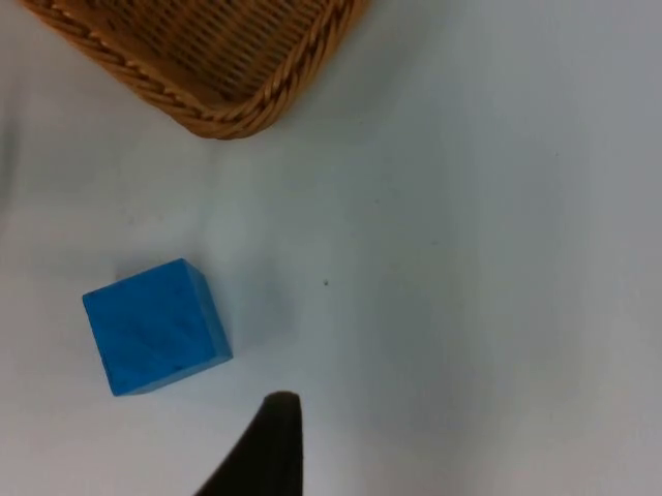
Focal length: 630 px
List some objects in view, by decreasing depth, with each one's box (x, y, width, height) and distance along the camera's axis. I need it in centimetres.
- brown wicker basket: [22, 0, 347, 138], 35.3 cm
- blue cube: [83, 259, 149, 137], 29.2 cm

